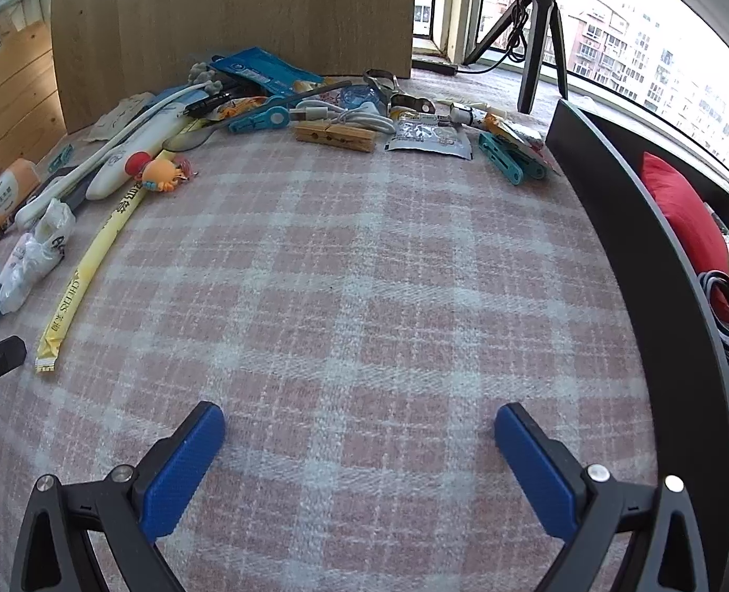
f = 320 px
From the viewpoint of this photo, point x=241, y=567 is 3.1 inches away.
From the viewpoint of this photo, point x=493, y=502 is 3.7 inches away.
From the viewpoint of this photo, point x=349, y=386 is 4.7 inches away.
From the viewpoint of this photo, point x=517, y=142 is 7.3 inches away.
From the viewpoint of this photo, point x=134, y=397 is 4.4 inches away.
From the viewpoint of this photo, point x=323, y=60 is 11.4 inches away.
